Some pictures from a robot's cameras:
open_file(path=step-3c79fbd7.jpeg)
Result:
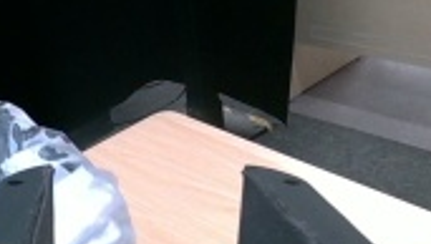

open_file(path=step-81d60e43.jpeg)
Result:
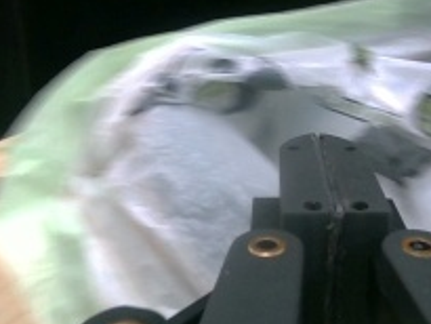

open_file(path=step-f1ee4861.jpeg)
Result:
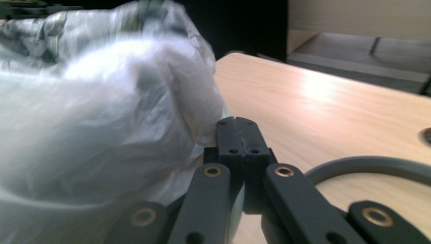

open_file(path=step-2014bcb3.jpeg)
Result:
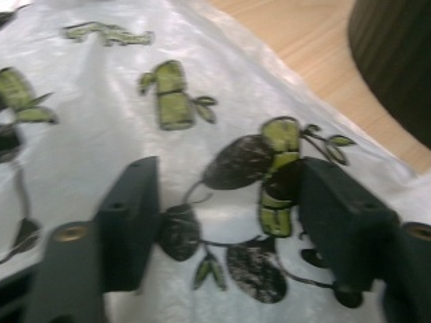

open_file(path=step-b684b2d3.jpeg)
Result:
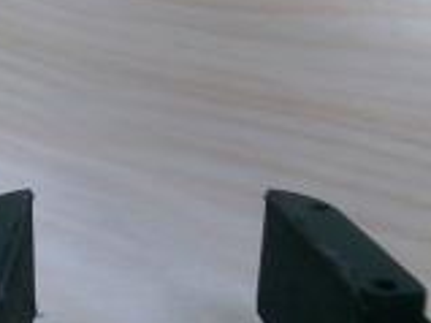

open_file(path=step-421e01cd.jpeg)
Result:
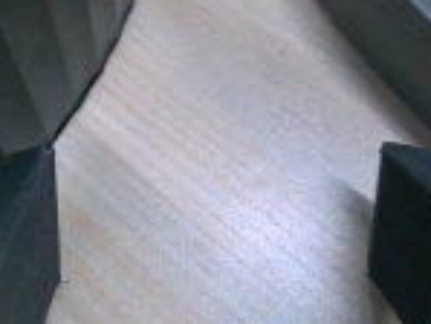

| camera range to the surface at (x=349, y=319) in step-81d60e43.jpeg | 0.08 m |
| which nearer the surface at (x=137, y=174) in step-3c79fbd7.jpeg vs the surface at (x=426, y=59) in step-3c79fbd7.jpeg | the surface at (x=137, y=174) in step-3c79fbd7.jpeg |
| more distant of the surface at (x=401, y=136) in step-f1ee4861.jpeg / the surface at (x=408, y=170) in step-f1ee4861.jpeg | the surface at (x=401, y=136) in step-f1ee4861.jpeg |
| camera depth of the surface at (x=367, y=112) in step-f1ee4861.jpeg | 0.38 m |
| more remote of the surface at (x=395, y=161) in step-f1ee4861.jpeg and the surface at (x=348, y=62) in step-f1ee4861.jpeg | the surface at (x=348, y=62) in step-f1ee4861.jpeg |
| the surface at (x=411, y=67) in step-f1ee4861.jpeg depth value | 1.41 m |
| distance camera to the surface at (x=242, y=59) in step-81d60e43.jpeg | 0.17 m |
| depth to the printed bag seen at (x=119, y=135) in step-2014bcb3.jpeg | 0.11 m |
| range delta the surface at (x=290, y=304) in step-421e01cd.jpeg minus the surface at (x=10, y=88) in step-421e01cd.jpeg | 0.03 m |
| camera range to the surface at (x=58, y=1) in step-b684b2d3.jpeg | 0.17 m |
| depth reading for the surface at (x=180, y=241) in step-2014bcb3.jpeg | 0.09 m |
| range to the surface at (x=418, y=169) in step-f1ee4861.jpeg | 0.27 m |
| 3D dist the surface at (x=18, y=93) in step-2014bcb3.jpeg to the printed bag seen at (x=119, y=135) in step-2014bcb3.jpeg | 0.05 m |
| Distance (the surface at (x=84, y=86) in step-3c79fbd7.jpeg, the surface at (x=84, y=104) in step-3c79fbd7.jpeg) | 0.06 m |
